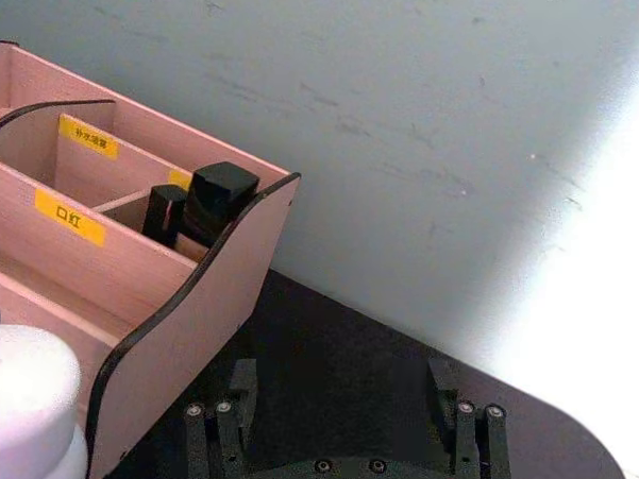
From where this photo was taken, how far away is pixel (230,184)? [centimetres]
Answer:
23.4 centimetres
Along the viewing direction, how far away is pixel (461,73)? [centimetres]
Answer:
34.7 centimetres
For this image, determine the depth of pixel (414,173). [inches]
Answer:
15.3 inches
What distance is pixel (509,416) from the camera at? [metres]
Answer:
0.379 metres
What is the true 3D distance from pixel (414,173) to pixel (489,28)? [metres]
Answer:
0.131 metres
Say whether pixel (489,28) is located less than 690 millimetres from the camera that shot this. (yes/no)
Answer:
yes
